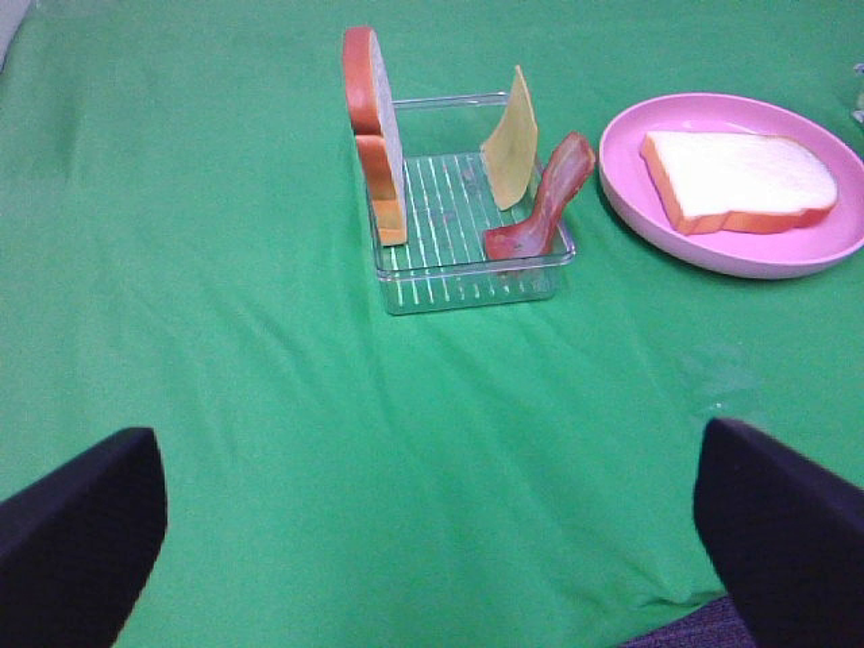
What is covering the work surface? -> a green cloth
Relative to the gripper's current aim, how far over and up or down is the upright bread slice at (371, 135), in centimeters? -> 3.2 cm to the left and 1.5 cm up
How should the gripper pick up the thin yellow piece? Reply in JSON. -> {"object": "thin yellow piece", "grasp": "pinch the upper edge across its thin side", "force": "light", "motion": "lift straight up"}
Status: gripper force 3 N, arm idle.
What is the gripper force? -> 3 N
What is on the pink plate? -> a slice of bread
